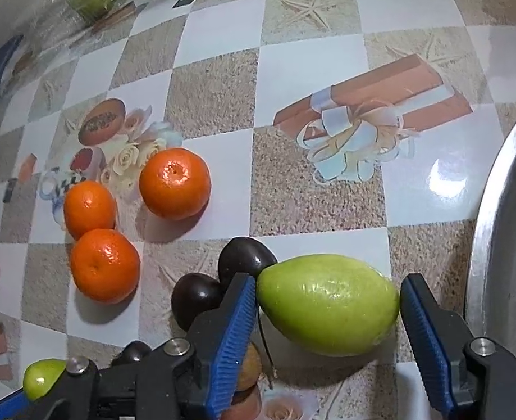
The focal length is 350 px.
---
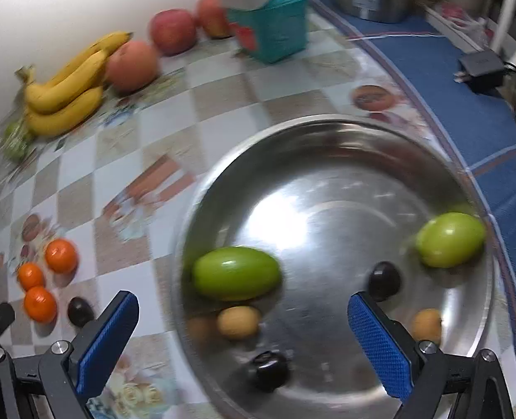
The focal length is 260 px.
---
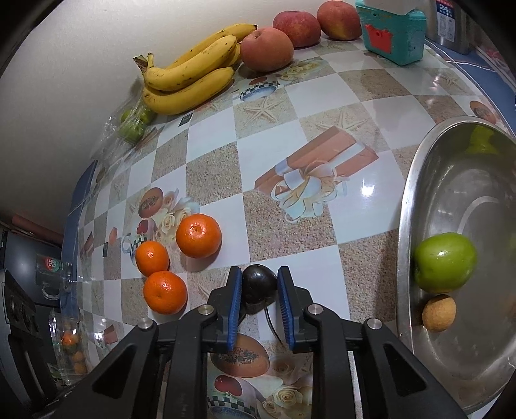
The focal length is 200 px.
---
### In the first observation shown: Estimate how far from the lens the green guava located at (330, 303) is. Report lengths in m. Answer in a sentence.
I'd estimate 0.111 m.

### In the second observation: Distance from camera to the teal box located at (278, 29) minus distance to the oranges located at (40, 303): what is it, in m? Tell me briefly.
Just about 0.056 m.

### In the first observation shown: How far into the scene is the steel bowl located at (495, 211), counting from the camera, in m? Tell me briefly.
About 0.102 m from the camera.

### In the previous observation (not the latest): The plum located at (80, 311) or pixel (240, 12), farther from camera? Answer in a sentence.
My answer is pixel (240, 12).

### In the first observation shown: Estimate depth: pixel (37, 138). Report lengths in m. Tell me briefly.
0.279 m.

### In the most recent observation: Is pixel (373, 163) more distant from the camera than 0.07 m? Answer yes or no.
yes

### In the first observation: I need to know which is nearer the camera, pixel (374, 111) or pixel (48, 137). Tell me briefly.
pixel (374, 111)

